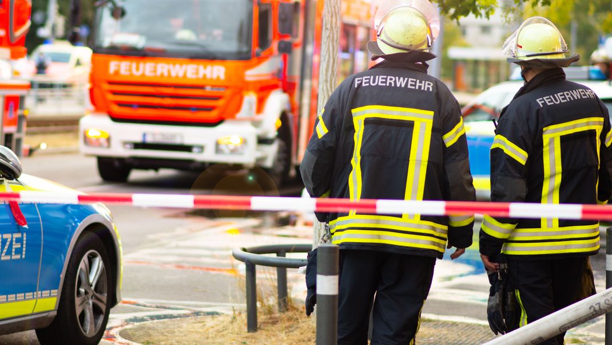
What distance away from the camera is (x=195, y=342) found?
1018 cm

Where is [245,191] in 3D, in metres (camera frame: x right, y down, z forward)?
(-0.88, 0.27, 25.58)

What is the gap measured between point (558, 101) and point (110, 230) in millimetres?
3667

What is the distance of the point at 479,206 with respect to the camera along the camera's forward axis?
664cm

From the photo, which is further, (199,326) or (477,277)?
(477,277)

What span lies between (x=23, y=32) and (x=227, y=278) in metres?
5.97

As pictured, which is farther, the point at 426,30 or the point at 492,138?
the point at 492,138

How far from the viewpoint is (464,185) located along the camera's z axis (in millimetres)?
7003

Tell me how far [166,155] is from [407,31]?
1657 cm

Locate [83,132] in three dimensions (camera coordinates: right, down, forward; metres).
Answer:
(-3.02, -0.54, 24.02)

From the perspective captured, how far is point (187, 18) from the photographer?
24.0m

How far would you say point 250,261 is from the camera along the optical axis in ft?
32.7

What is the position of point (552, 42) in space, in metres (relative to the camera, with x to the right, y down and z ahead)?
(1.10, -0.58, 7.92)

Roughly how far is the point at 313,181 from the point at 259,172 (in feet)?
64.7

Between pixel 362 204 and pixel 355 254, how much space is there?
1.13 feet

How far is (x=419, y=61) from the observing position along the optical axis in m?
7.17

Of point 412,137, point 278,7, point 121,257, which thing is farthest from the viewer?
point 278,7

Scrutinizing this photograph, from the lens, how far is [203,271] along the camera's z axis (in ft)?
48.5

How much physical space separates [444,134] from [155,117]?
670 inches

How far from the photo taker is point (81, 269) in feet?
31.8

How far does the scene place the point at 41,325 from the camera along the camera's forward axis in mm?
9064

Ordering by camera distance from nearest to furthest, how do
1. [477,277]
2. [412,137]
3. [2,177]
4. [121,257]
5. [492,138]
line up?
[412,137]
[2,177]
[121,257]
[477,277]
[492,138]

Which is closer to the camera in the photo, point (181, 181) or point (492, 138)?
point (492, 138)
